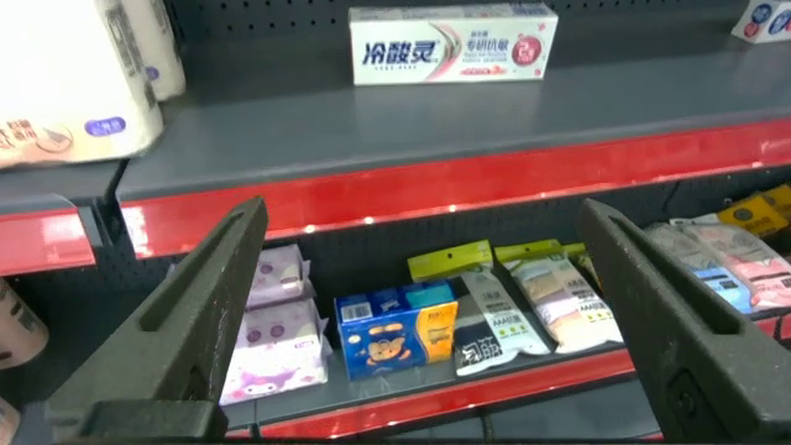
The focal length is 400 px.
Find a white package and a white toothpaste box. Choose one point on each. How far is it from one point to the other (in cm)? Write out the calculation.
White package: pixel (80, 115), depth ≈ 28.4 cm
White toothpaste box: pixel (473, 42), depth ≈ 37.8 cm
Difference across the image ≈ 31.6 cm
Depth difference = 37.8 - 28.4 = 9.4 cm
Total distance = √(difference across the image² + depth difference²) = √(31.6² + 9.4²) = 33.0 cm
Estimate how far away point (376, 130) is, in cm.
33.3
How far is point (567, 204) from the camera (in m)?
0.779
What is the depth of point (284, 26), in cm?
50.3
